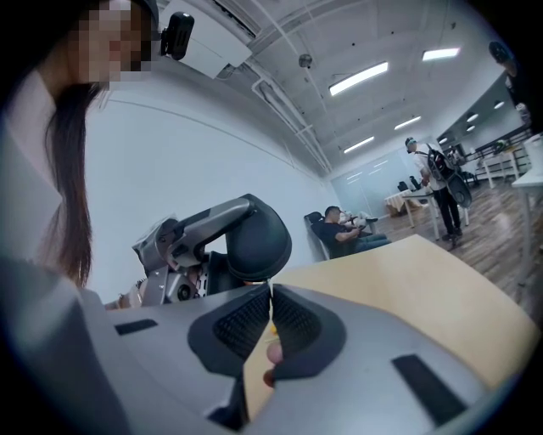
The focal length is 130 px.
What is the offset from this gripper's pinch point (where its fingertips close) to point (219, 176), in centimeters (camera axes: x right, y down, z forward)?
(-38.1, -36.7, 75.9)

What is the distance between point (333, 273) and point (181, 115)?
60.45 inches

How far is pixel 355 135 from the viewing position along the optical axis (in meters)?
3.76

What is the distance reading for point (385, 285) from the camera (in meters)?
0.34

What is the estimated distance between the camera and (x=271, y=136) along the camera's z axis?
6.722 ft

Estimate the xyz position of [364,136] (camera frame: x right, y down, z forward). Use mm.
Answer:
(3435, -3117, 3698)

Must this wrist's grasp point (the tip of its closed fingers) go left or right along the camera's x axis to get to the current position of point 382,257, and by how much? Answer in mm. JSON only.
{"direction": "right", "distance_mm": 585}

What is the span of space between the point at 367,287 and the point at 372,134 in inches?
228.54

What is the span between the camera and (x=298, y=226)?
1.58 metres

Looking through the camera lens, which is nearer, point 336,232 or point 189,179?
point 189,179

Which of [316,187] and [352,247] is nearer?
[352,247]

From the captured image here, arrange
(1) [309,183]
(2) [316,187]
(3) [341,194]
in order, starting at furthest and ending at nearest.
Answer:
1. (3) [341,194]
2. (2) [316,187]
3. (1) [309,183]

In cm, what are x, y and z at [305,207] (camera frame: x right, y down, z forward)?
(53.8, -19.1, 204.0)

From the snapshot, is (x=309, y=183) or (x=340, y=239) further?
(x=309, y=183)

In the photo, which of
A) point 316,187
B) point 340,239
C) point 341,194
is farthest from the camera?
point 341,194

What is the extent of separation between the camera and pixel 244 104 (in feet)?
5.73

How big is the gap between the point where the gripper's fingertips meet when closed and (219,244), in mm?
670

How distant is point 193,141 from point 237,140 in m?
0.54

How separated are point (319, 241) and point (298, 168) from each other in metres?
1.53

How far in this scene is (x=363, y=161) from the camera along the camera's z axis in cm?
396.2

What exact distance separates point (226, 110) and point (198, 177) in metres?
1.19

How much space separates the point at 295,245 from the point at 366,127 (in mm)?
5279

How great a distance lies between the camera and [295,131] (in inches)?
84.64

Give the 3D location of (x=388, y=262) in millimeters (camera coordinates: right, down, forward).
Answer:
(539, 203, 462)

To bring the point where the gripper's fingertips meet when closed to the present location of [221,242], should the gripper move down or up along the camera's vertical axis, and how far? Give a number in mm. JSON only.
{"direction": "down", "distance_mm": 82}

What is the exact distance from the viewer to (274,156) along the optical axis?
179.7 cm

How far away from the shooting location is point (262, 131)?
5.904 ft
